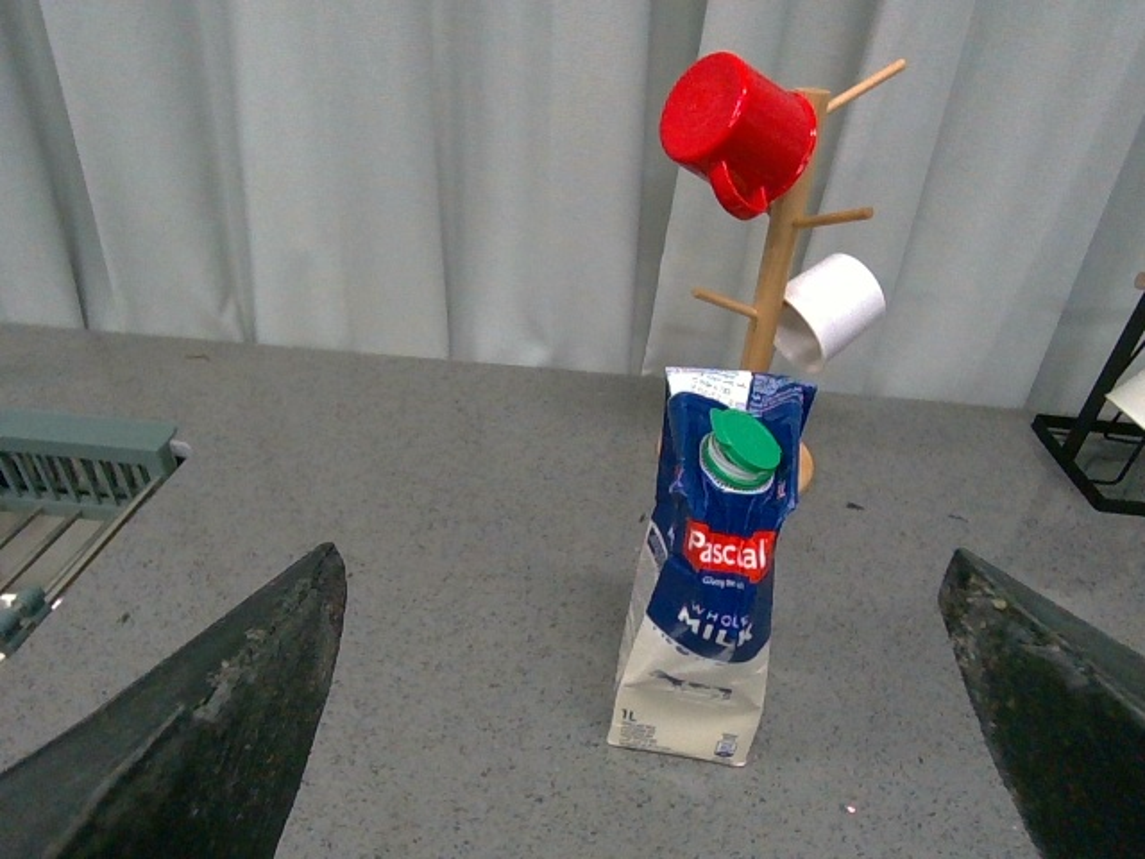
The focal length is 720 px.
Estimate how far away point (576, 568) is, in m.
0.492
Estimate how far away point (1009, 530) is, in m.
0.554
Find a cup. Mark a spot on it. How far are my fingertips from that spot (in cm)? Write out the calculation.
Where the fingertips would meet: at (644, 571), depth: about 10.2 cm
Cup: at (745, 133), depth: about 40.0 cm
Forward = object depth - fingertip depth = 40.0 - 10.2 = 29.8 cm
Right of the fingertips: about 8.7 cm
Down from the fingertips: about -19.1 cm
Distance = sqrt(forward^2 + right^2 + down^2) = sqrt(29.8^2 + 8.7^2 + (-19.1)^2) = 36.4 cm
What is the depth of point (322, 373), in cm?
69.2
